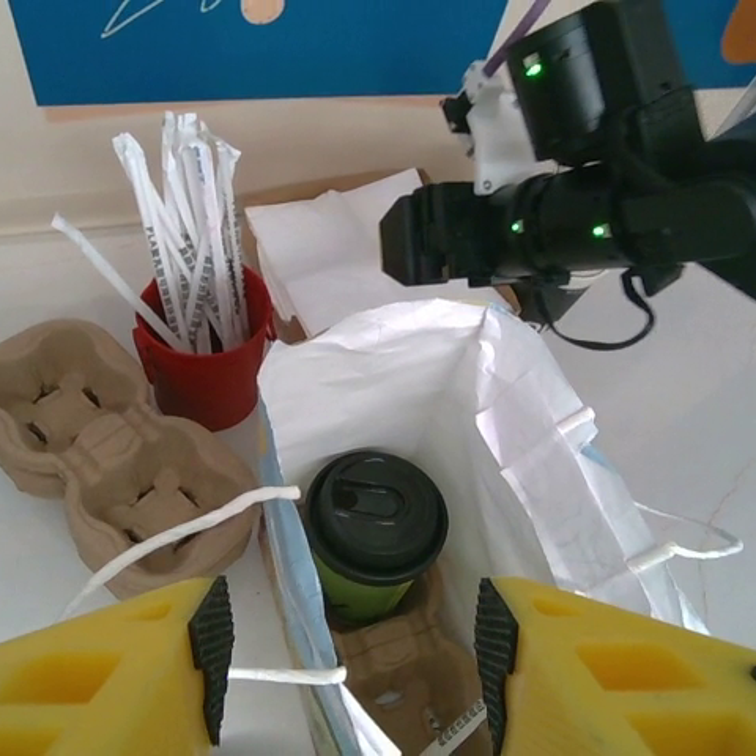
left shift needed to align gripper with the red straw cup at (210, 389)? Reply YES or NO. YES
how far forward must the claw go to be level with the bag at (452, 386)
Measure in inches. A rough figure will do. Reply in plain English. Along the tool axis, the bag at (452, 386) sits beyond the tool tip by 9 inches.
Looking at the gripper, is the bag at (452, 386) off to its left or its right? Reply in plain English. In this image, the bag at (452, 386) sits on the gripper's right.
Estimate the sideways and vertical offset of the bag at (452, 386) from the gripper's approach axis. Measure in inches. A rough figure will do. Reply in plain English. The sideways and vertical offset from the gripper's axis to the bag at (452, 386) is 2 inches to the right and 3 inches down.
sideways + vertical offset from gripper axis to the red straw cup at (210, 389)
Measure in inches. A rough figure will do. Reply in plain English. Aligning the claw with the red straw cup at (210, 389) in the gripper frame takes 4 inches to the left and 6 inches down.
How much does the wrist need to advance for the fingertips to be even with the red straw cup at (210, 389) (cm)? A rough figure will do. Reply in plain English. In the gripper's forward direction, the gap from the tips to the red straw cup at (210, 389) measures 35 centimetres.
